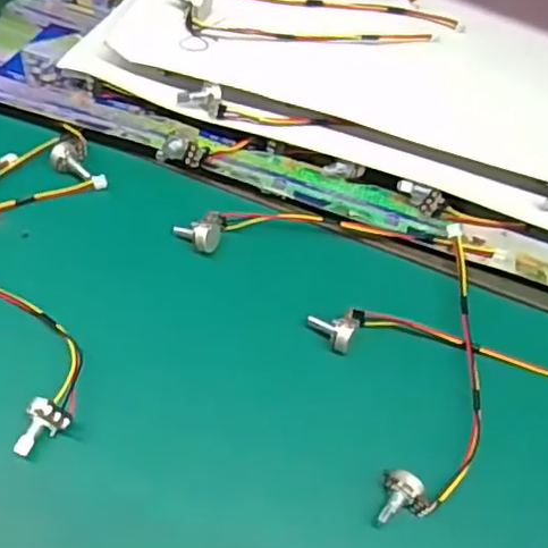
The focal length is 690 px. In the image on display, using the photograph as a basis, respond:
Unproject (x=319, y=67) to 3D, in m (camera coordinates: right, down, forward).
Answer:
(0.027, -0.124, 0.412)

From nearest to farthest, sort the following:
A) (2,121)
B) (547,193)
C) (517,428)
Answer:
(517,428), (547,193), (2,121)

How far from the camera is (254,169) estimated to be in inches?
15.48

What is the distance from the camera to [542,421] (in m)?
0.332

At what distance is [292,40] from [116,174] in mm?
132

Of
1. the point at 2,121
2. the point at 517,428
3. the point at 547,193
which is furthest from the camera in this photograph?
the point at 2,121

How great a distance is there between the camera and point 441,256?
1.220 feet

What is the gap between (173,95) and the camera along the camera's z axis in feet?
1.301

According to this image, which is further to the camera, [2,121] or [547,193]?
[2,121]

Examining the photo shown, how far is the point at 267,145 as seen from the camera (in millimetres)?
404

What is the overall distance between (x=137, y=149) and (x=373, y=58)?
15.2 centimetres

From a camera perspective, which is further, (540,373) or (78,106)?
(78,106)

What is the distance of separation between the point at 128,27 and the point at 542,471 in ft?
1.078

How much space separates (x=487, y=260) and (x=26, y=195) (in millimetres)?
255

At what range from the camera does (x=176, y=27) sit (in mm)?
412

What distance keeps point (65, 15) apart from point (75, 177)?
0.506 ft

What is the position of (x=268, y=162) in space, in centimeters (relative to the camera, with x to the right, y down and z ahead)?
(-0.3, -6.5, 40.0)

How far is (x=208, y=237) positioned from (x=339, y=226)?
7.1cm

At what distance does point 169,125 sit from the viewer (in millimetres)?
403

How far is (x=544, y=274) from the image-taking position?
1.221 feet

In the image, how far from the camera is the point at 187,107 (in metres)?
0.400

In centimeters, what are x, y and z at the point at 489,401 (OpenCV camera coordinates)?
(10.3, 6.1, 33.3)
